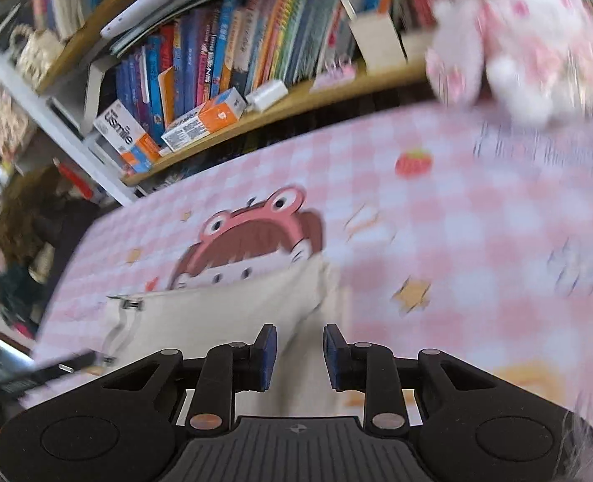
the surface at (43, 352) z distance from camera (inches) = 17.1
the surface at (446, 97) range from camera (inches) = 11.7
viewer distance to the surface at (123, 273) (inches) = 16.6
